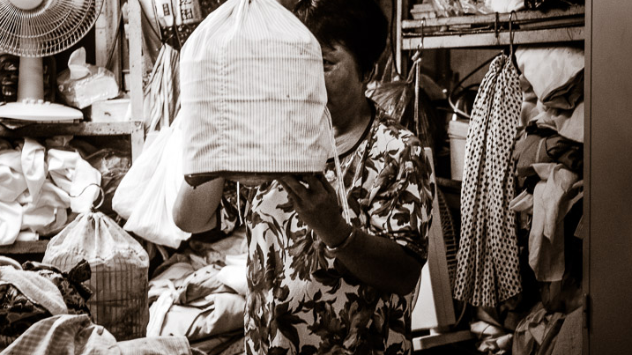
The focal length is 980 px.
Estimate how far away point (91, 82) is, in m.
4.578
